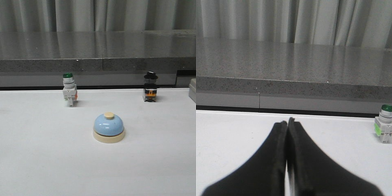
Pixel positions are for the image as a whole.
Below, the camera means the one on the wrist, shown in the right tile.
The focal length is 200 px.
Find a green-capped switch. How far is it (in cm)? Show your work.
Position in the image: (385, 129)
Endpoints: (384, 104), (384, 142)
Apparent size = 142 - 104 = 38 px
Real size ≈ 8.5 cm
Depth = focal length · real size / apparent size = 200 · 8.5 / 38 = 44.7 cm
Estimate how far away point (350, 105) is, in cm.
54.6
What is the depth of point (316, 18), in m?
1.060
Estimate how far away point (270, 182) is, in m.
0.061
